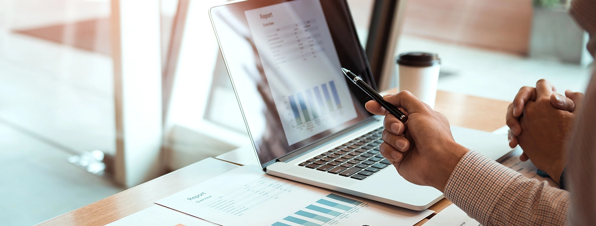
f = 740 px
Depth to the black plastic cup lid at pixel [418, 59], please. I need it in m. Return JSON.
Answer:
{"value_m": 1.42}
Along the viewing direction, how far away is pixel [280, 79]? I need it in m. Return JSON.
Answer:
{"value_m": 1.21}
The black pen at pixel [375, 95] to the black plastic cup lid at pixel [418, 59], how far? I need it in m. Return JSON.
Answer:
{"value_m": 0.40}
